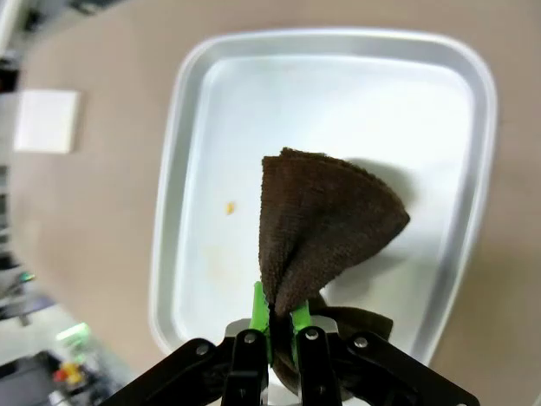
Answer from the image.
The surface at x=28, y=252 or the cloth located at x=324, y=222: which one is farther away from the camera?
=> The surface at x=28, y=252
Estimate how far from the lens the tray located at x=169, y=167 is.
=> Around 323 millimetres
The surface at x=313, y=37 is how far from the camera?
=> Around 244 millimetres
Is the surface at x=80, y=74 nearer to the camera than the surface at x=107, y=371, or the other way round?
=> The surface at x=80, y=74
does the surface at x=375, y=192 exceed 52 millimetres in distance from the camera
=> Yes
